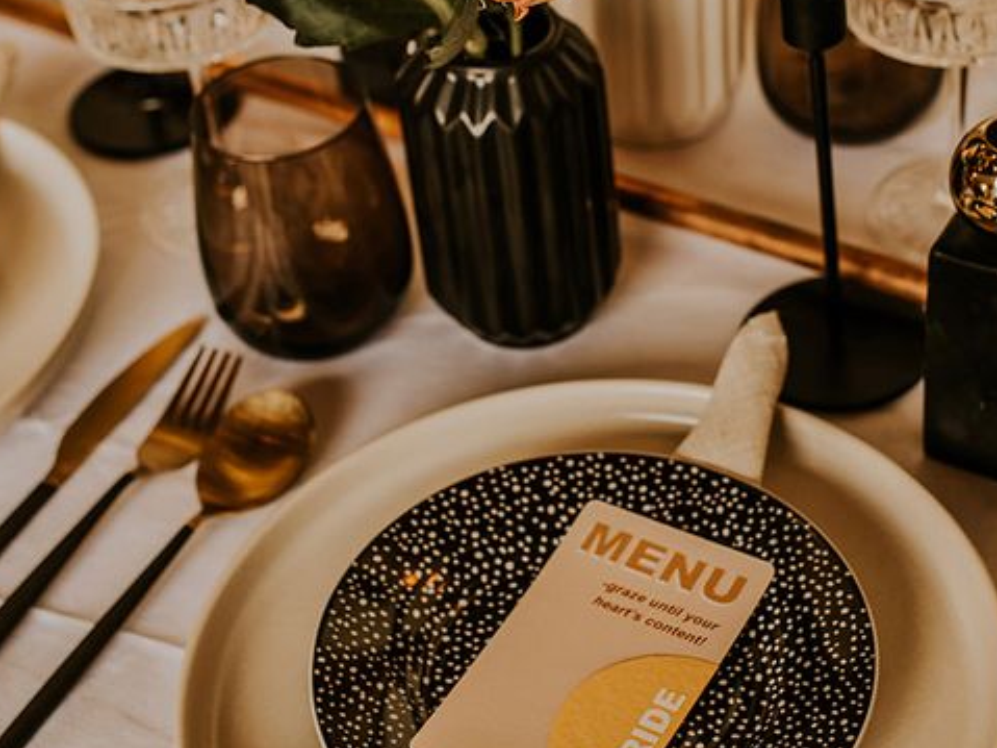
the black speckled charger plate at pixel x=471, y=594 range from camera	1018 mm
